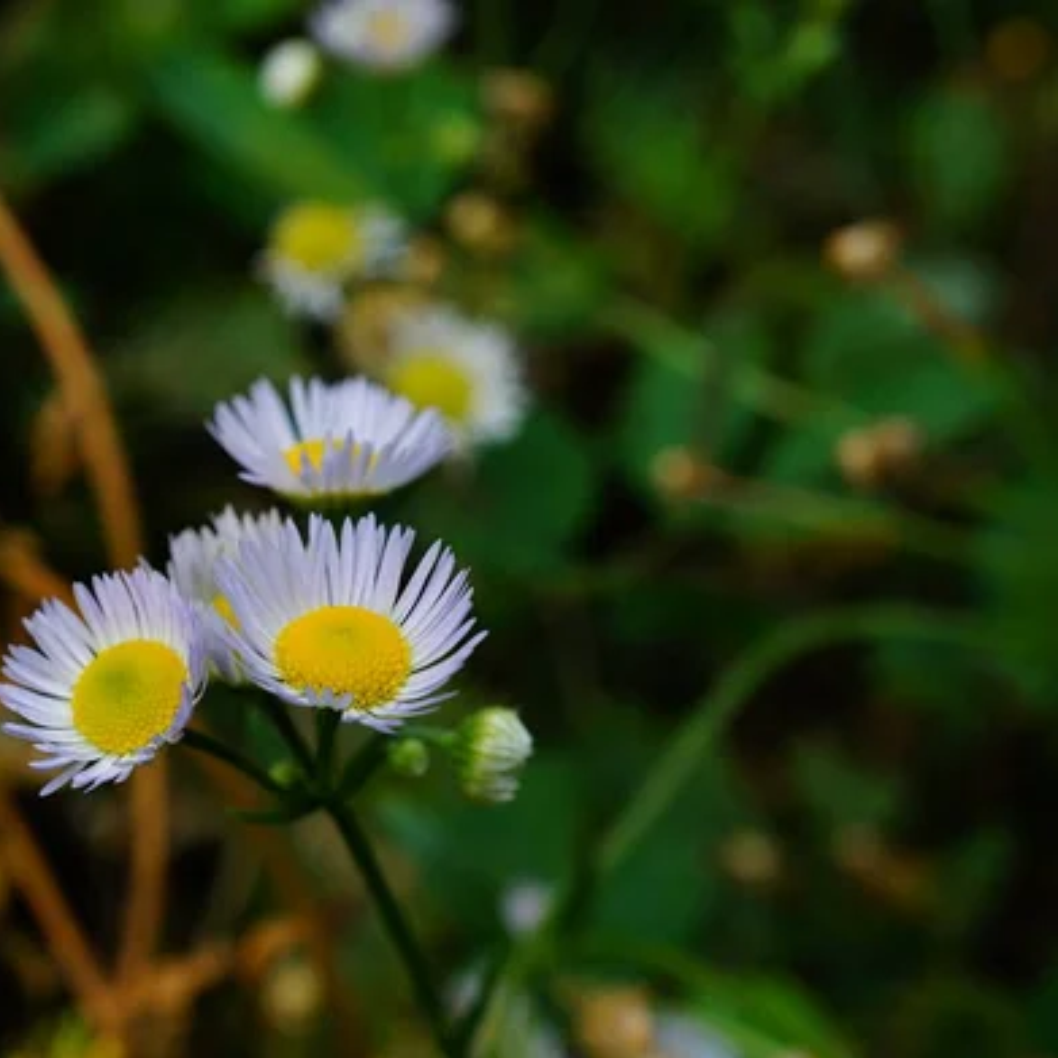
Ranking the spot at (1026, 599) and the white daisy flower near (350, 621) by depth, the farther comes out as the spot at (1026, 599).
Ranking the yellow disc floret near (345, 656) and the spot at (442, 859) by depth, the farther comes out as the spot at (442, 859).
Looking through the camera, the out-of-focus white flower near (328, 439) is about one hundred eighty-two millimetres away.
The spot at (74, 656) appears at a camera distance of one hundred seventy-six millimetres.
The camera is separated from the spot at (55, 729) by one hundred seventy-two millimetres.
